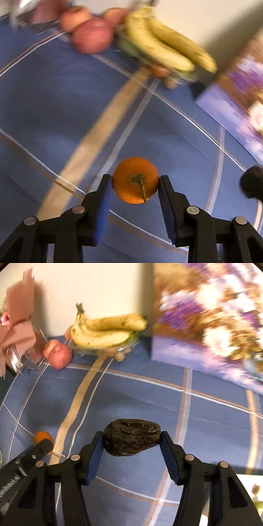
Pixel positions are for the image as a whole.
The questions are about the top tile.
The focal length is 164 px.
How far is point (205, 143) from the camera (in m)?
0.312
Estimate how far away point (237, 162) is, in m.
0.337
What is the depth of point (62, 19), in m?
0.248
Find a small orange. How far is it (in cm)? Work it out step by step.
Pixel: (135, 180)
Opposite edges: (135, 156), (135, 204)
Apparent size = 204 - 156 = 48 px
Physical size ≈ 3.4 cm
Distance from the camera = focal length · physical size / apparent size = 164 · 3.4 / 48 = 11.6 cm
